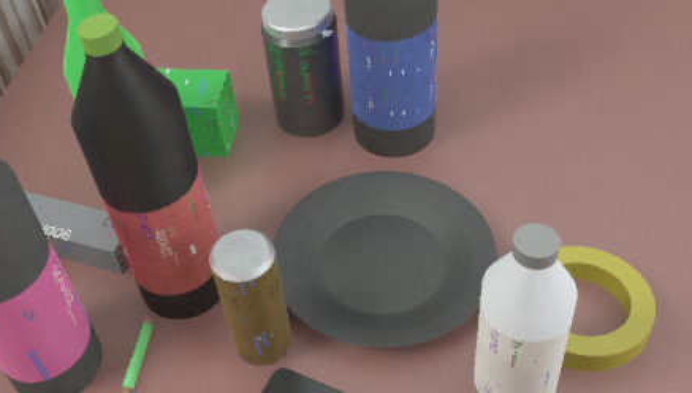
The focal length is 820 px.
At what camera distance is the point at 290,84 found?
0.864 meters

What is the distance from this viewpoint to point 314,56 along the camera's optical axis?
839 mm

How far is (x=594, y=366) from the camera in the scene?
714 millimetres

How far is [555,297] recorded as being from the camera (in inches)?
23.45

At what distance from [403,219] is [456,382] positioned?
18.1 cm

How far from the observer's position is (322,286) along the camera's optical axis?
0.784 meters

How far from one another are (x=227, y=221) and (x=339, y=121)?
177mm

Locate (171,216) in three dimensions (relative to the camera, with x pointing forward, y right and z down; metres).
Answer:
(0.670, -0.144, 0.017)

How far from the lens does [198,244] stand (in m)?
0.715

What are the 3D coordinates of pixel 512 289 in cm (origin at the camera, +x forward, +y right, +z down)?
(59.7, 11.4, 6.4)

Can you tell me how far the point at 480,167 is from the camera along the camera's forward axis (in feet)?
2.890

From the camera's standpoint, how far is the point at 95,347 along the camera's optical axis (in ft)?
2.400

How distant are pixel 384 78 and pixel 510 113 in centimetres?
18.3

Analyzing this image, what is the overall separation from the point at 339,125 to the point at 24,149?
0.378m

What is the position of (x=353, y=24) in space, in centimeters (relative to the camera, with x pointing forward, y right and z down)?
(78.9, 0.7, -16.3)

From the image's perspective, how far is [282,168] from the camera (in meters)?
0.897
